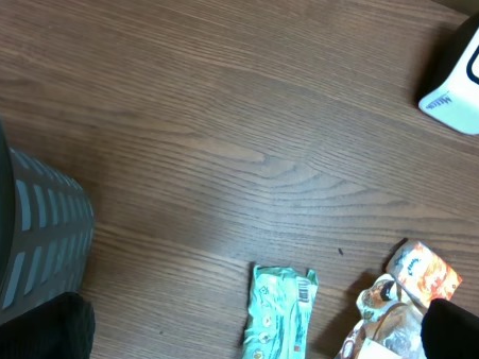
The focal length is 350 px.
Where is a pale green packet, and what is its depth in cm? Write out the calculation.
Pixel: (281, 290)
Edges: (248, 322), (307, 329)
Size in the image = sqrt((307 - 248)^2 + (329 - 322)^2) = 59 px
Physical size: about 6.3 cm
Depth = focal length * physical size / size in the image = 350 * 6.3 / 59 = 37.4 cm
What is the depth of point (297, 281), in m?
0.37
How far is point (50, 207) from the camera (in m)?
0.20
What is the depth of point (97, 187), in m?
0.37
